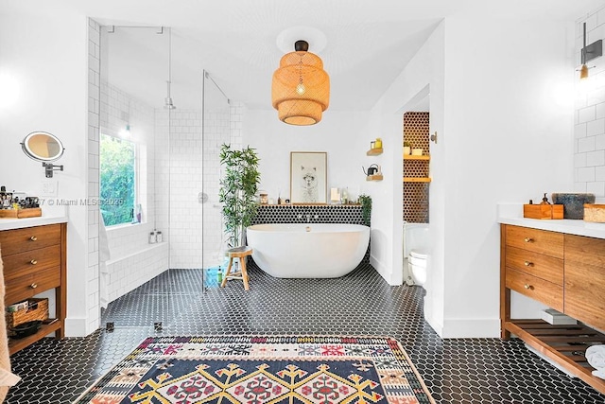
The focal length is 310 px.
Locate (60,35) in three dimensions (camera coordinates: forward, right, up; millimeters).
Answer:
(2572, -1980, 1359)

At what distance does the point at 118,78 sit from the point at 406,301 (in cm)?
360

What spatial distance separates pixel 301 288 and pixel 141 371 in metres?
2.14

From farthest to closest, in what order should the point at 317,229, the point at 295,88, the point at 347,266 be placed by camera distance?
the point at 317,229, the point at 347,266, the point at 295,88

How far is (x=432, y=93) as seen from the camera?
2.84 meters

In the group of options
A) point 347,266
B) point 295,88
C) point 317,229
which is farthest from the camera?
point 317,229

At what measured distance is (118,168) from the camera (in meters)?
2.71

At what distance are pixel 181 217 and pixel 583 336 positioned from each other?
338 centimetres

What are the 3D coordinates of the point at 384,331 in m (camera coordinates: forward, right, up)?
(2.63, 0.68, -1.08)

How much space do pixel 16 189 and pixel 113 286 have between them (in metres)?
1.08

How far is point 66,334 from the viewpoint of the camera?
2.55 metres

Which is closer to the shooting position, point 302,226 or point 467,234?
point 467,234

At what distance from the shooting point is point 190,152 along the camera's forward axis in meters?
3.21

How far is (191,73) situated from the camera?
3.56m

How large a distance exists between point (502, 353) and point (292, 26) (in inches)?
121

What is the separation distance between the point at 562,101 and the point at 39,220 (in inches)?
166

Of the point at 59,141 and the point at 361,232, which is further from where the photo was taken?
the point at 361,232

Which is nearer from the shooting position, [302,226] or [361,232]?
[361,232]

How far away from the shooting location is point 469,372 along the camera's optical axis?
205cm

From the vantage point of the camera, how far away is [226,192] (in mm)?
4113

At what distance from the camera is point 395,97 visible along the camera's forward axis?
13.0ft

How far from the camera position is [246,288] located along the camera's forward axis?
3.80 m

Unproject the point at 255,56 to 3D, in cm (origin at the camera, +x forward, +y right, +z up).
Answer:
(332, -49, 153)
